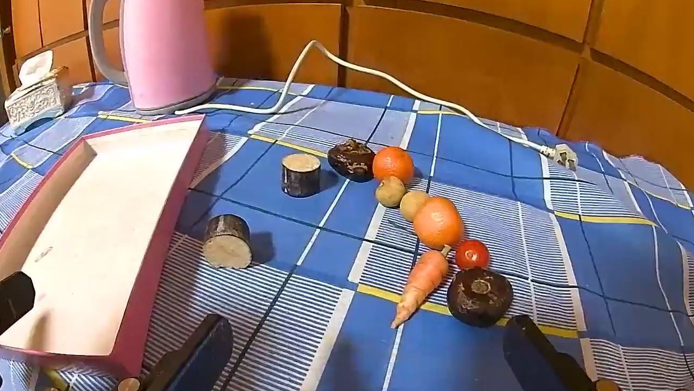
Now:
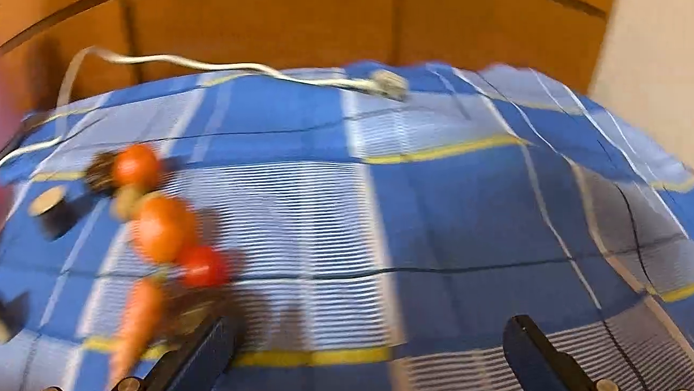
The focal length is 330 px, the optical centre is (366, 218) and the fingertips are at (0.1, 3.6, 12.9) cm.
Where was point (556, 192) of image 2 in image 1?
[668, 265]
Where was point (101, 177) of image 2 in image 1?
[352, 161]
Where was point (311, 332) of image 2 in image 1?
[536, 313]
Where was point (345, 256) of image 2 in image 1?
[550, 272]
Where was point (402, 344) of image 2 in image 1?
[584, 331]
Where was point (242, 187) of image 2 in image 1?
[475, 207]
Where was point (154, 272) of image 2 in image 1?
[425, 249]
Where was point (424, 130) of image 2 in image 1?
[590, 199]
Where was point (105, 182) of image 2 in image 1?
[356, 167]
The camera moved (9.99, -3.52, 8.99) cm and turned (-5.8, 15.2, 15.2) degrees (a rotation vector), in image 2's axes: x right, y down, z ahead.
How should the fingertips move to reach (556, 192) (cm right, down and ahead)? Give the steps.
Same point in image 1: (668, 265)
Lens distortion: too large to triangulate
Depth by eye: about 22.6 cm
Right of the camera: about 14.8 cm
Down from the camera: about -2.0 cm
Offset = (right, down, depth) - fingertips = (14.8, -2.0, 22.6) - (0.1, 3.6, 12.9) = (14.7, -5.6, 9.7) cm
If I closed now, would that point be between the fingertips? no
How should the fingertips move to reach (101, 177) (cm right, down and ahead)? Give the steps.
Same point in image 1: (352, 161)
Lens distortion: too large to triangulate
Depth by eye: about 19.5 cm
Right of the camera: about -20.8 cm
Down from the camera: about -3.2 cm
Offset = (right, down, depth) - fingertips = (-20.8, -3.2, 19.5) - (0.1, 3.6, 12.9) = (-20.9, -6.8, 6.6) cm
If I closed now, would that point be between the fingertips? no
